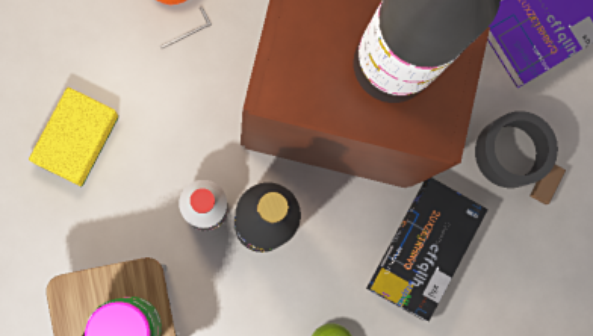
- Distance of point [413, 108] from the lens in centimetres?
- 90.1 centimetres
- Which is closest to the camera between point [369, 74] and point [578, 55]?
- point [369, 74]
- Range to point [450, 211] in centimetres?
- 110.4 centimetres
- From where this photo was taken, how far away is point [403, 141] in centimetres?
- 89.6 centimetres
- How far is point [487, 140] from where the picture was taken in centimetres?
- 111.2 centimetres
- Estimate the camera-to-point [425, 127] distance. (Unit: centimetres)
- 90.0 centimetres
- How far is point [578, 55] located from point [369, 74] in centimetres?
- 48.2 centimetres
